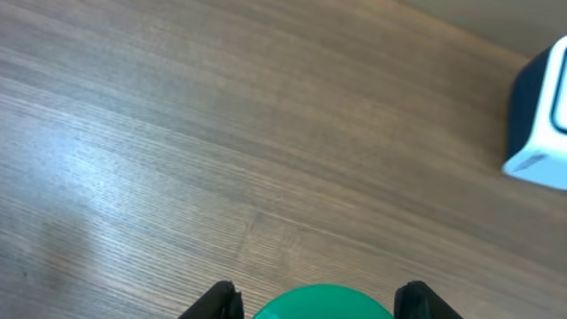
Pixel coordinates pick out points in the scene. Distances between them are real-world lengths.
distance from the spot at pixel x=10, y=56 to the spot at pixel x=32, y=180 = 4.9 inches
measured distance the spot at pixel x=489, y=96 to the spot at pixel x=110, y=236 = 15.5 inches
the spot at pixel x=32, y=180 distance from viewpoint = 13.3 inches
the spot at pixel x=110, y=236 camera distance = 12.8 inches
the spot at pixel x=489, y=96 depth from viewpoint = 15.9 inches
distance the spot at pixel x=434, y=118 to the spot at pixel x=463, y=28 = 5.1 inches
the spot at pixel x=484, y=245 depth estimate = 13.6 inches
